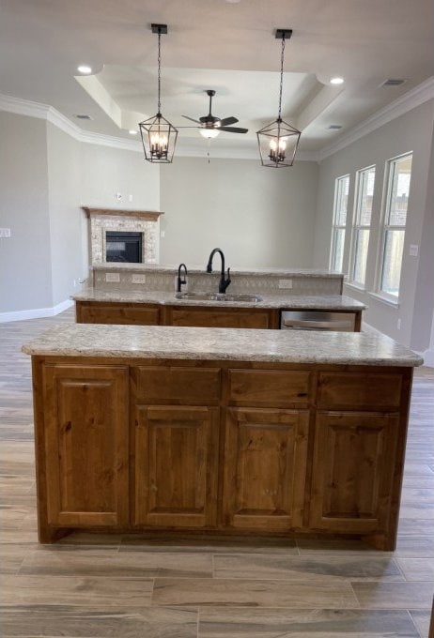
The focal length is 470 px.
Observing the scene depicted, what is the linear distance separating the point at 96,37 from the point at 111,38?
0.12m

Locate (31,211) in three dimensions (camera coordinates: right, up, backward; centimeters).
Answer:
(-258, 150, -654)

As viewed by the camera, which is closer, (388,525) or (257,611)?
(257,611)

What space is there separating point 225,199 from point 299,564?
8.43 m

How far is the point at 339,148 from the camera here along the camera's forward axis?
814 cm

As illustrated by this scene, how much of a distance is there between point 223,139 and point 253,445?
7648mm

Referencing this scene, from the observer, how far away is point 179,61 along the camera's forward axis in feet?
14.8

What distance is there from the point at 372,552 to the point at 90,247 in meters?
7.56

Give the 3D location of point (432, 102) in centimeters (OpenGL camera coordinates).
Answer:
(219, 220, -478)

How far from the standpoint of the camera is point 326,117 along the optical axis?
6.46 m

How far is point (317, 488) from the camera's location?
204 centimetres

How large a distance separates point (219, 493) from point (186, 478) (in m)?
0.16

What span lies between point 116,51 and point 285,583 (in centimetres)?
434

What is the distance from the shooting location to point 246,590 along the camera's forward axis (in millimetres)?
1877

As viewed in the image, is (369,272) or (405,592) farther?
(369,272)

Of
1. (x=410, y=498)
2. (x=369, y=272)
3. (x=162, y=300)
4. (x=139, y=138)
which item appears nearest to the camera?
(x=410, y=498)

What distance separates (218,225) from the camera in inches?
385

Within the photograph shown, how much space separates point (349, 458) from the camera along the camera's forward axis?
2023mm

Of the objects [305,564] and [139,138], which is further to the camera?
[139,138]

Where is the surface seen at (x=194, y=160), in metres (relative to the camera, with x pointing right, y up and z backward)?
(-0.45, 3.22, -9.56)

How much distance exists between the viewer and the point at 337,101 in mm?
5641

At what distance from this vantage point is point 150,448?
2.01 meters

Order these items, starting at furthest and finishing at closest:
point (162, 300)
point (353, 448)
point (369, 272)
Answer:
point (369, 272), point (162, 300), point (353, 448)
